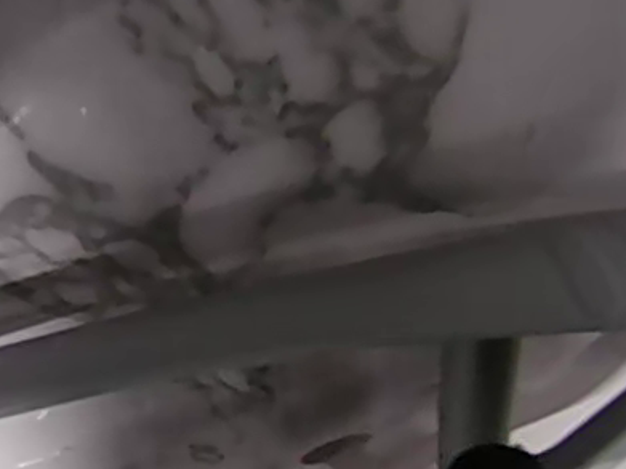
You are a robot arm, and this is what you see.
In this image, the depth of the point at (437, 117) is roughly 11.7 centimetres.
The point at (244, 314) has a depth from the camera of 12.3 centimetres.
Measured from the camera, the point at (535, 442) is 16.2 centimetres away.
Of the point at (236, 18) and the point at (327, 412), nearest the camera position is the point at (236, 18).
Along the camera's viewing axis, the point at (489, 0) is 10.8 centimetres out.
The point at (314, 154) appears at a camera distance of 11.6 centimetres.
